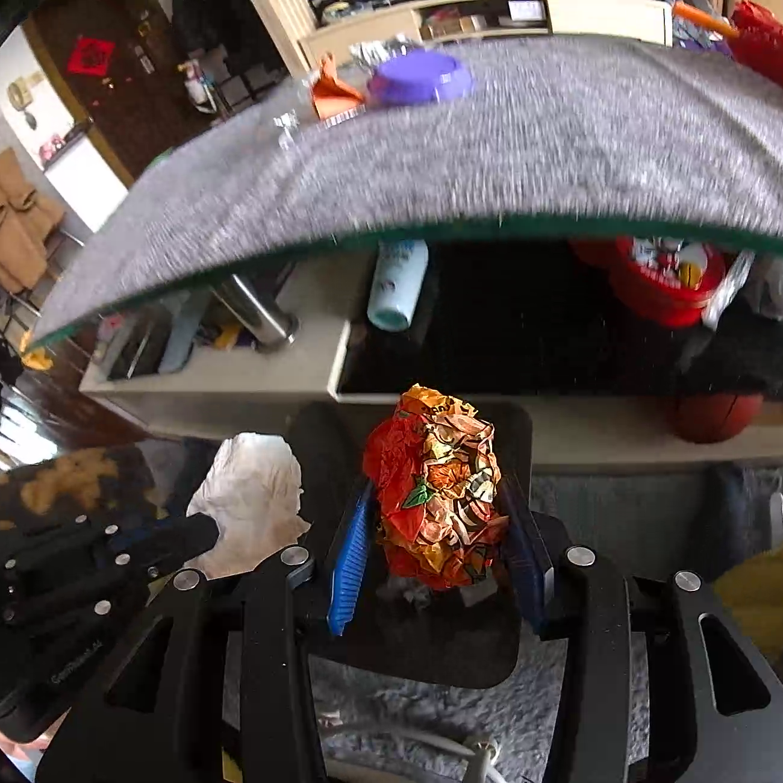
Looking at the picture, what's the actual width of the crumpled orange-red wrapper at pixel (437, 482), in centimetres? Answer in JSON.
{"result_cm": 3.7}
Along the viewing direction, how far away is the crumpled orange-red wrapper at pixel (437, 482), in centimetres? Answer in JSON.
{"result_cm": 10.2}
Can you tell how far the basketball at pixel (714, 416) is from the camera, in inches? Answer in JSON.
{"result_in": 10.9}
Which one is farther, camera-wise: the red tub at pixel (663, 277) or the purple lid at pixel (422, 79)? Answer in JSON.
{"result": "red tub"}
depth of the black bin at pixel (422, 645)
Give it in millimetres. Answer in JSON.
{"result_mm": 194}
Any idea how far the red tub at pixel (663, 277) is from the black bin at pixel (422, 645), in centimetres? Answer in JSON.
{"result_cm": 31.1}
